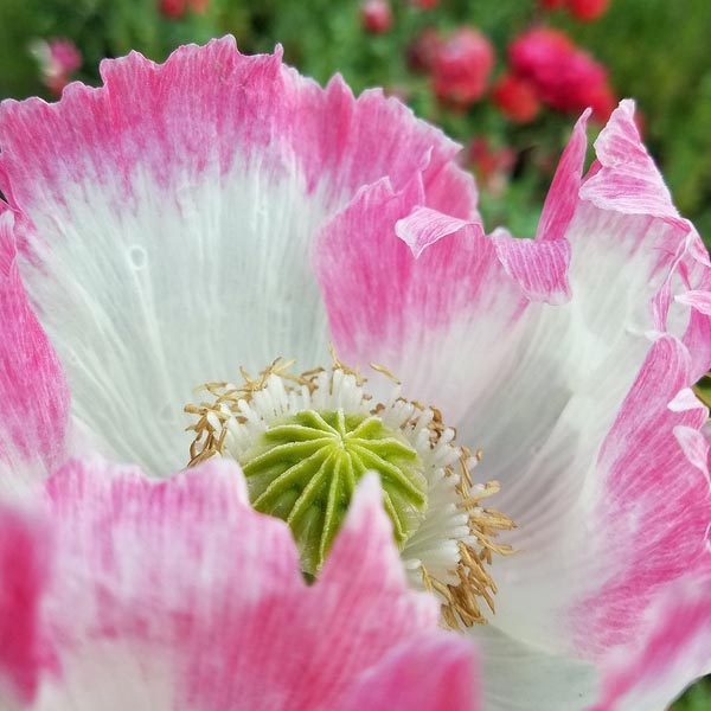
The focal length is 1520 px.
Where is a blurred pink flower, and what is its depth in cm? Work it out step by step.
Location: (562, 72)
Edges: (514, 39), (612, 109)
Size in pixels = √((612 - 514)² + (109 - 39)²) = 120 px
Real size ≈ 5.2 cm
Depth = focal length × real size / size in pixels = 1520 × 5.2 / 120 = 65.9 cm
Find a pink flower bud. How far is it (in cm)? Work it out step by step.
Location: (463, 68)
Edges: (452, 104), (474, 30)
Size in pixels = √((474 - 452)² + (104 - 30)²) = 77 px
Real size ≈ 3.4 cm
Depth = focal length × real size / size in pixels = 1520 × 3.4 / 77 = 67.1 cm
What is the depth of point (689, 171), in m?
0.702
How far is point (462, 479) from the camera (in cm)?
28.1
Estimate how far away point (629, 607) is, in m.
0.248
